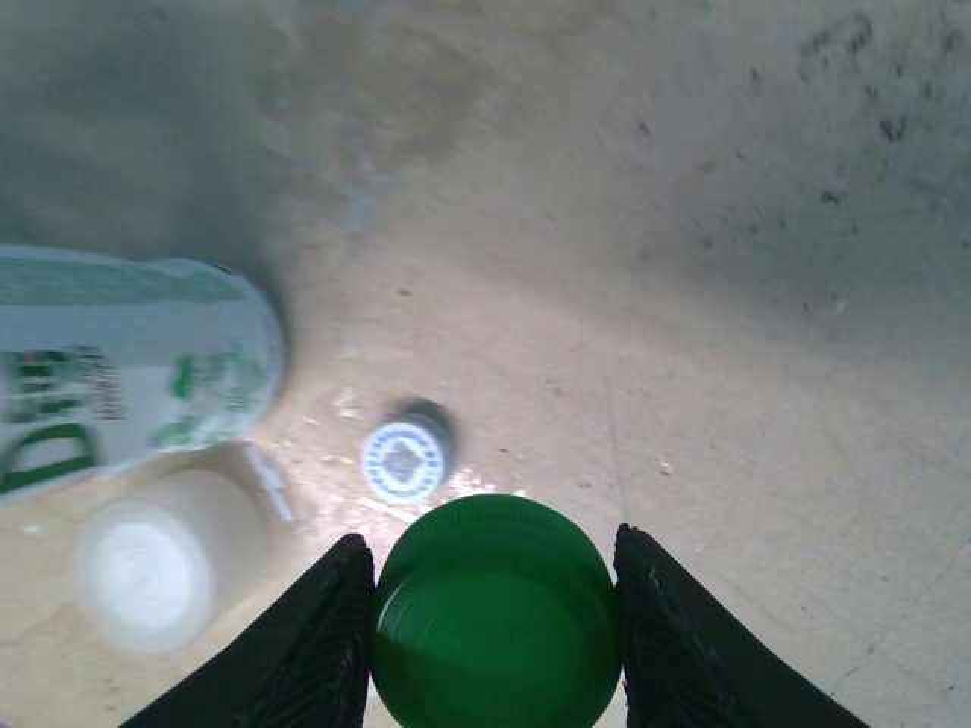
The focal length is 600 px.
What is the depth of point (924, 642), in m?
0.189
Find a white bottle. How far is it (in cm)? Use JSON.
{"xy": [132, 363], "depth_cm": 14.4}
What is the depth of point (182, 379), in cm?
16.1
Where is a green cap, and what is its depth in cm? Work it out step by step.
Location: (496, 628)
Opposite edges: (377, 611), (618, 611)
Size in pixels = 618 - 377 = 241 px
Real size ≈ 3.6 cm
Distance from the camera = focal length · real size / size in pixels = 600 · 3.6 / 241 = 9.0 cm
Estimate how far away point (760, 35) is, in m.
0.183
